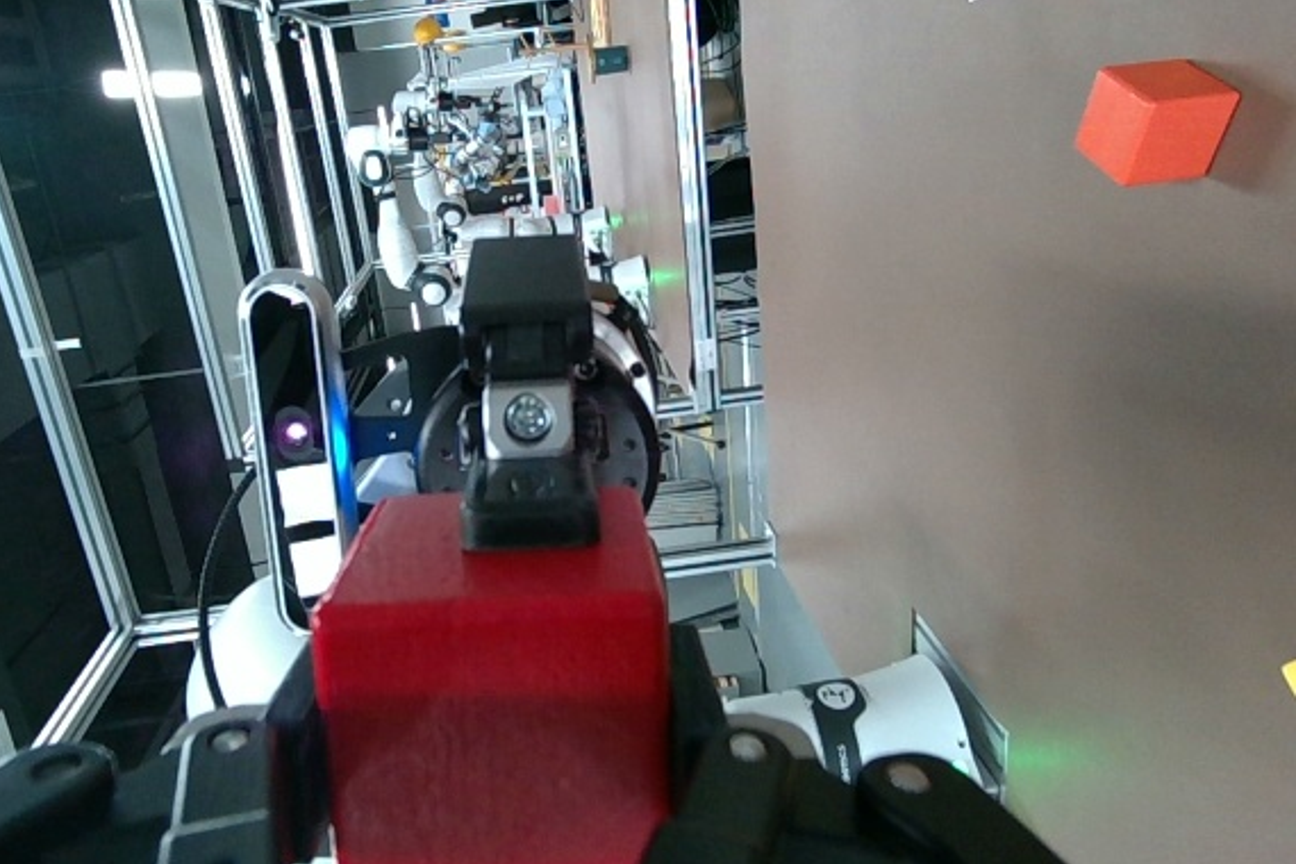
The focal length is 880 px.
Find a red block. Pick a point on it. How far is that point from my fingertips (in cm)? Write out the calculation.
Where the fingertips would meet: pixel (516, 665), depth ≈ 16.4 cm
Red block: pixel (494, 683), depth ≈ 12.1 cm
Ahead = object depth - fingertip depth = 12.1 - 16.4 = -4.3 cm
Right of the fingertips ≈ 0.0 cm
Down from the fingertips ≈ -1.3 cm
Total distance = sqrt(ahead^2 + right^2 + down^2) = sqrt((-4.3)^2 + 0.0^2 + (-1.3)^2) = 4.5 cm
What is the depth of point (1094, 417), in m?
0.61
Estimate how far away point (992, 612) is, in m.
0.79
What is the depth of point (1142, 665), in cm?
59.0
